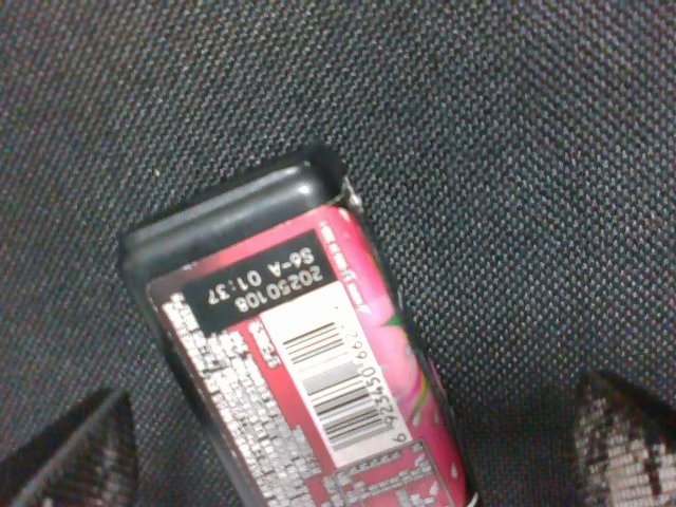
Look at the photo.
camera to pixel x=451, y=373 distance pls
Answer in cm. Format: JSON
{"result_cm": 15.3}

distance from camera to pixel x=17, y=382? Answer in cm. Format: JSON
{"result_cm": 17.2}

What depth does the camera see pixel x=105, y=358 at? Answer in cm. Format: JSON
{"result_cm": 16.6}

